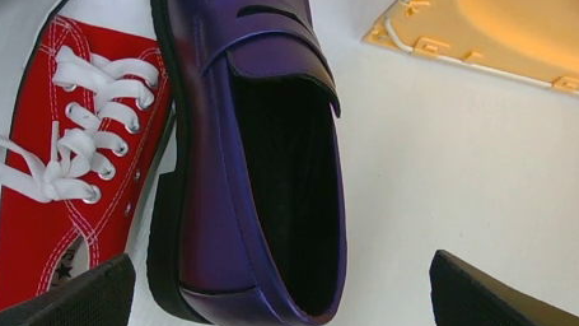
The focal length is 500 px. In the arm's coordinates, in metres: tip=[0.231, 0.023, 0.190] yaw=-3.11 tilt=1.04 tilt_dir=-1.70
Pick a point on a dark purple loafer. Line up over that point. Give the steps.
Dark purple loafer: at (248, 242)
Spot straight below the gripper: (234, 265)
Offset right in the picture ~ 0.005 m
Offset up in the picture ~ 0.011 m
Picture right, in the arm's axes = (cos(yaw), sin(yaw)) = (cos(-3.11), sin(-3.11)) = (-1.000, -0.032)
Picture up, in the arm's axes = (-sin(yaw), cos(yaw)) = (0.032, -1.000)
Move = offset right * picture right + offset up * picture up = 0.005 * (-1.000, -0.032) + 0.011 * (0.032, -1.000) = (-0.005, -0.011) m
Target = tip + move = (0.231, 0.023) + (-0.005, -0.011) = (0.226, 0.012) m
Distance to move = sqrt((-0.005)**2 + (-0.011)**2) = 0.012 m
Already lined up (within 0.02 m)? 0.012 < 0.02, so yes
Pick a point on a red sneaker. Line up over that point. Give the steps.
Red sneaker: at (74, 147)
Spot straight below the gripper: (234, 265)
Offset right in the picture ~ -0.072 m
Offset up in the picture ~ 0.055 m
Picture right, in the arm's axes = (cos(yaw), sin(yaw)) = (cos(-3.11), sin(-3.11)) = (-1.000, -0.032)
Picture up, in the arm's axes = (-sin(yaw), cos(yaw)) = (0.032, -1.000)
Move = offset right * picture right + offset up * picture up = -0.072 * (-1.000, -0.032) + 0.055 * (0.032, -1.000) = (0.074, -0.053) m
Target = tip + move = (0.231, 0.023) + (0.074, -0.053) = (0.305, -0.030) m
Distance to move = sqrt(0.074**2 + (-0.053)**2) = 0.091 m
Already lined up (within 0.02 m)? 0.091 >= 0.02, so no
